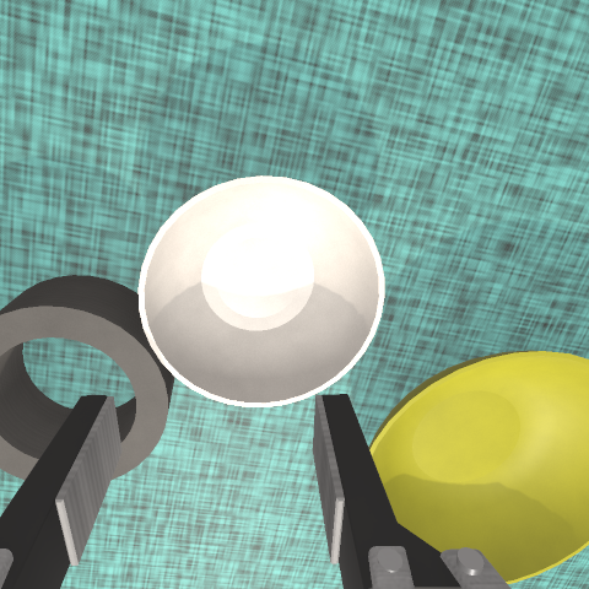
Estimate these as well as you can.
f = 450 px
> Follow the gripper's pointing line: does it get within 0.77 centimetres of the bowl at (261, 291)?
No
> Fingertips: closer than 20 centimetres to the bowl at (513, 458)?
No
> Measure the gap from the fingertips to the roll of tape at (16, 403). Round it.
Approximately 17 centimetres
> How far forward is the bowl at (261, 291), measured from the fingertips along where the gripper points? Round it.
Approximately 13 centimetres
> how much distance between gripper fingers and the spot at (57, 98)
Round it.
Approximately 18 centimetres
